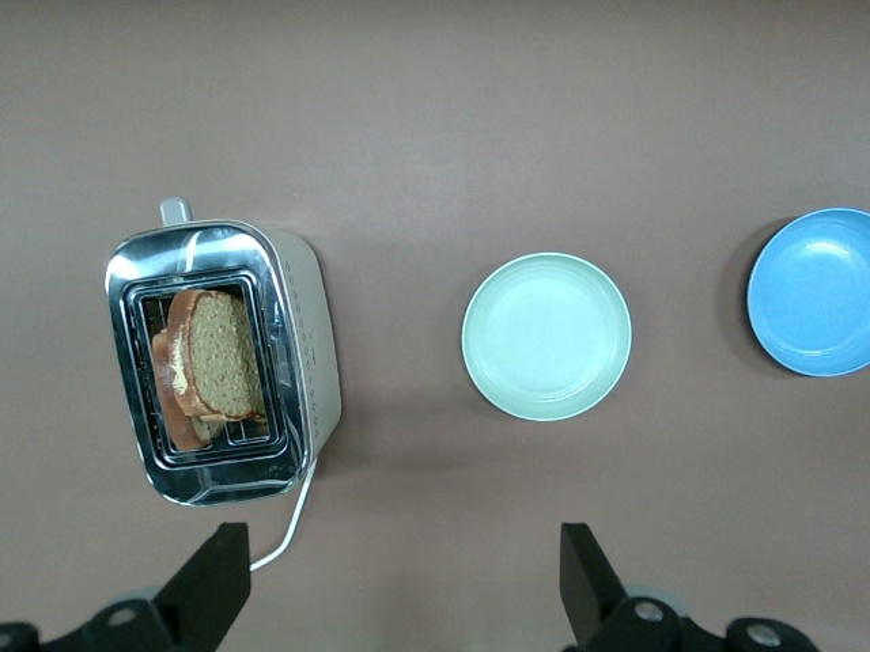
When listing objects in order starting from the image's right edge, does the toaster come before or after the gripper?
(A) before (B) after

(B)

Which sideways direction, right or left, would not bring the gripper nearer to the toaster as the camera sees it?
(A) left (B) right

(B)

